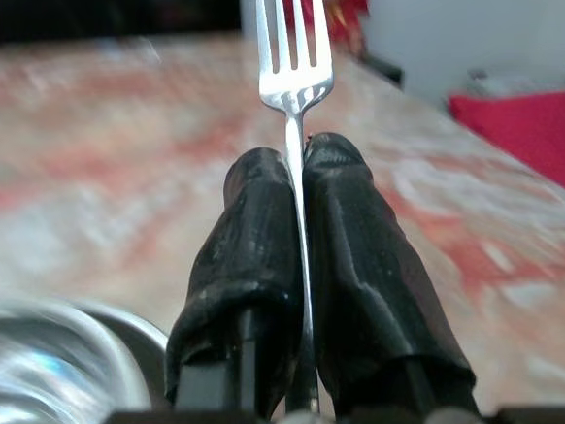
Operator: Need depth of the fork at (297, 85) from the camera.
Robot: The camera is 11.4 cm from the fork at (297, 85).
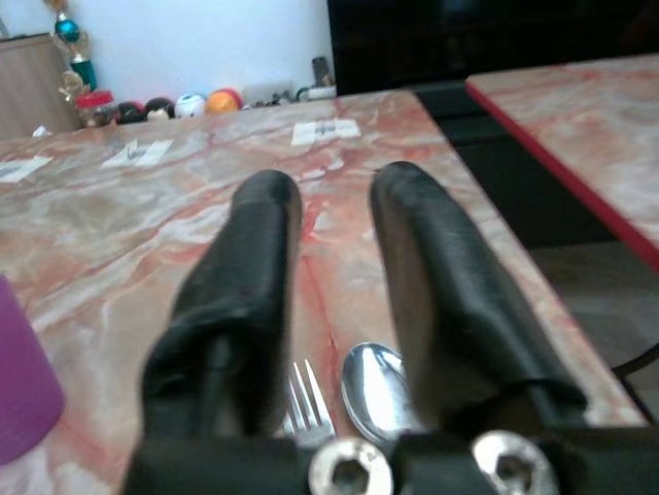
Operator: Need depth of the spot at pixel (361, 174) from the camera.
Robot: The camera is 44.6 cm from the spot at pixel (361, 174).
